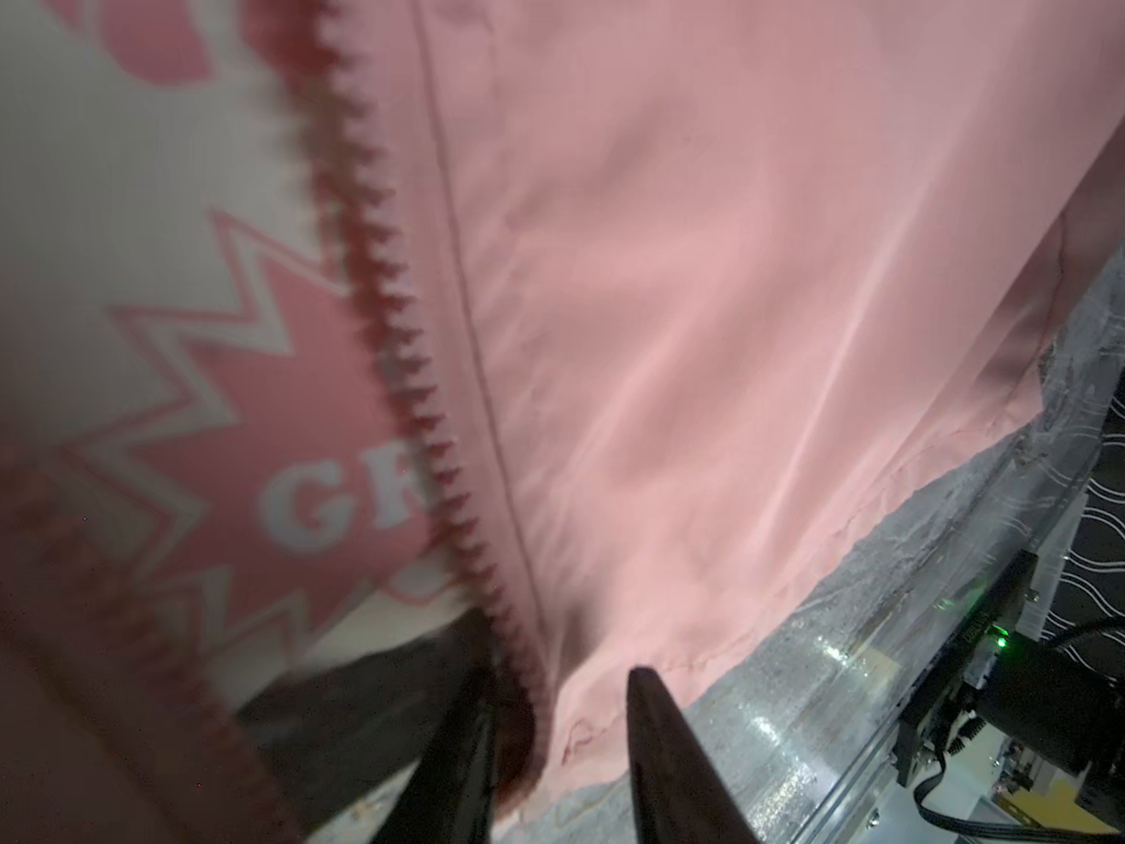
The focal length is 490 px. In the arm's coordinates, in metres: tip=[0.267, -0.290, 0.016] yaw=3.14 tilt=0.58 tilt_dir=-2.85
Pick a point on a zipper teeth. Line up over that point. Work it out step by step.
Zipper teeth: pixel (36, 517)
Spot straight below the gripper: (561, 700)
Gap right in the picture ≈ -0.059 m
Gap up in the picture ≈ 0.055 m
Picture right, in the arm's axes = (cos(yaw), sin(yaw)) = (cos(3.14), sin(3.14)) = (-1.000, 0.002)
Picture up, in the arm's axes = (-sin(yaw), cos(yaw)) = (-0.002, -1.000)
Move = gap right * picture right + gap up * picture up = -0.059 * (-1.000, 0.002) + 0.055 * (-0.002, -1.000) = (0.059, -0.055) m
Goal = tip + move = (0.267, -0.290) + (0.059, -0.055) = (0.326, -0.345) m
Length of the move = sqrt(0.059^2 + (-0.055)^2) = 0.081 m
Lined up already (within 0.02 m)? 0.081 >= 0.02, so no
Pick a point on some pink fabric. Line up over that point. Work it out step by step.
Pink fabric: pixel (745, 258)
Spot straight below the gripper: (561, 700)
Gap right in the picture ≈ 0.027 m
Gap up in the picture ≈ 0.076 m
Picture right, in the arm's axes = (cos(yaw), sin(yaw)) = (cos(3.14), sin(3.14)) = (-1.000, 0.002)
Picture up, in the arm's axes = (-sin(yaw), cos(yaw)) = (-0.002, -1.000)
Move = gap right * picture right + gap up * picture up = 0.027 * (-1.000, 0.002) + 0.076 * (-0.002, -1.000) = (-0.027, -0.076) m
Goal = tip + move = (0.267, -0.290) + (-0.027, -0.076) = (0.240, -0.366) m
Length of the move = sqrt((-0.027)^2 + (-0.076)^2) = 0.081 m
Lined up already (within 0.02 m)? 0.081 >= 0.02, so no
